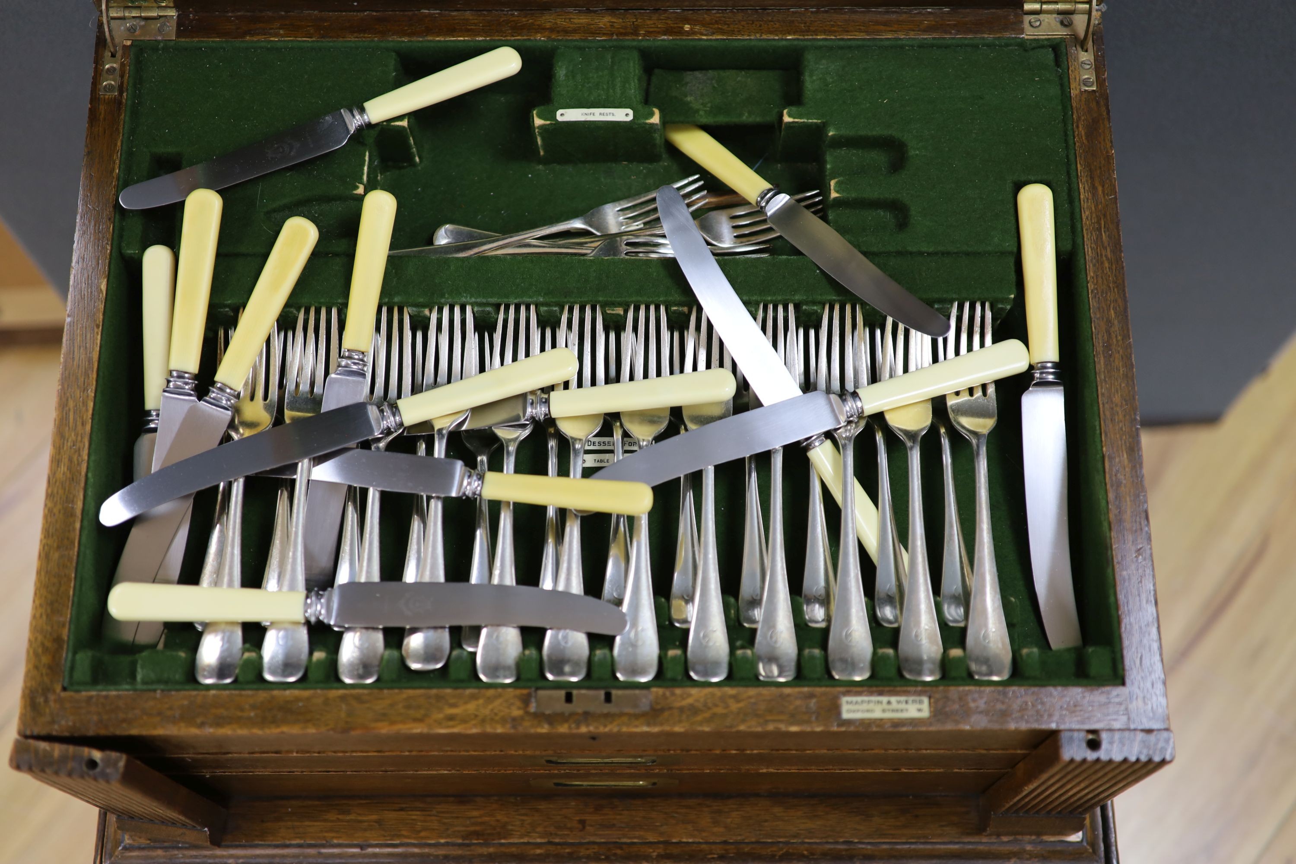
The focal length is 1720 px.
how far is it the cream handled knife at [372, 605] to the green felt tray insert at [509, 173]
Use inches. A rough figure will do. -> 11 inches.
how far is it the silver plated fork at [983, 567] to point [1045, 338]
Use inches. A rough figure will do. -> 5 inches.
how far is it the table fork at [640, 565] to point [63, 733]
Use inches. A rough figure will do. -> 11 inches.
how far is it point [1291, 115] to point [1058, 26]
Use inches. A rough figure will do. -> 8 inches.
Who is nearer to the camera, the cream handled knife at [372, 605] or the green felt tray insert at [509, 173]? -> The cream handled knife.
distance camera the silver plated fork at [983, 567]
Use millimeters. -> 842 millimeters.
